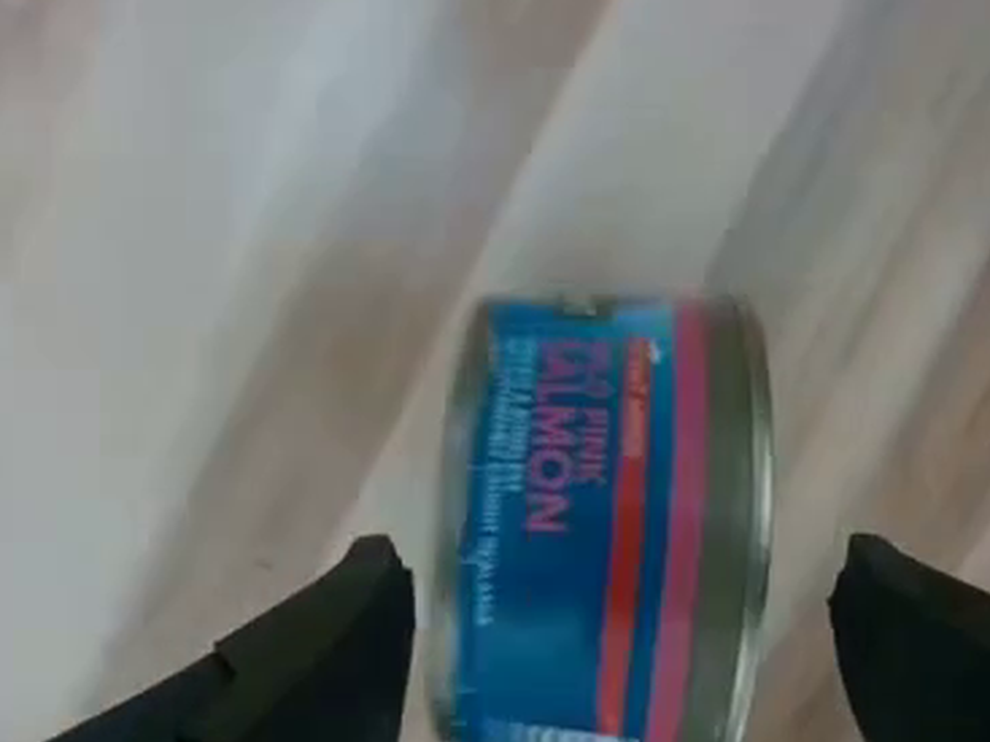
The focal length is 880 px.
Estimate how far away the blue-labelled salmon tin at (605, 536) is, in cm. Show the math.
Actual size ≈ 4.5 cm
Opposite edges: (441, 521), (769, 552)
Size in the image = √((769 − 441)² + (552 − 521)²) = 329 px
Depth = focal length × actual size ÷ size in the image = 880 × 4.5 ÷ 329 = 12.0 cm
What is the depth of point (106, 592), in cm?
19.7
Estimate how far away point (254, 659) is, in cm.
7.3
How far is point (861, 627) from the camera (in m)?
0.096
